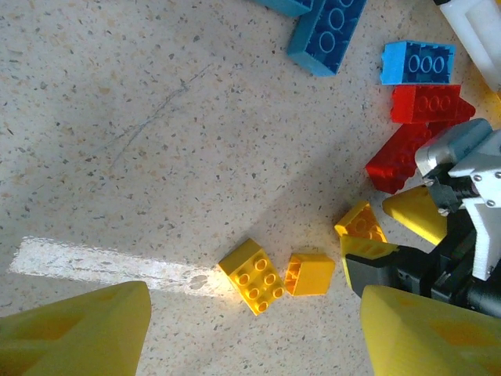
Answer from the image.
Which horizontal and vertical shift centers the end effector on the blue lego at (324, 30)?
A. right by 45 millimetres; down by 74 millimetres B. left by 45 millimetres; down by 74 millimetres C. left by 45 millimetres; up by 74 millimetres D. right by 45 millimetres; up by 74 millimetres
D. right by 45 millimetres; up by 74 millimetres
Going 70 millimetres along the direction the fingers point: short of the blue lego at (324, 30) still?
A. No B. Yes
B. Yes
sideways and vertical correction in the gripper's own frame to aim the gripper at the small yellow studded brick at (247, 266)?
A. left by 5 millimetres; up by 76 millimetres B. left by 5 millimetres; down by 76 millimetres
B. left by 5 millimetres; down by 76 millimetres
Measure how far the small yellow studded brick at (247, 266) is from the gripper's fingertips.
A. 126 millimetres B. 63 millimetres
A. 126 millimetres
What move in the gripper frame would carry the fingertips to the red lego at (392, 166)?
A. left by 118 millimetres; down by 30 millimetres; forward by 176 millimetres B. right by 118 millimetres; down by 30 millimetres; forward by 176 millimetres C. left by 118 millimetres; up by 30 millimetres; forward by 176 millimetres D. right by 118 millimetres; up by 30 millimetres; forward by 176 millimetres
B. right by 118 millimetres; down by 30 millimetres; forward by 176 millimetres
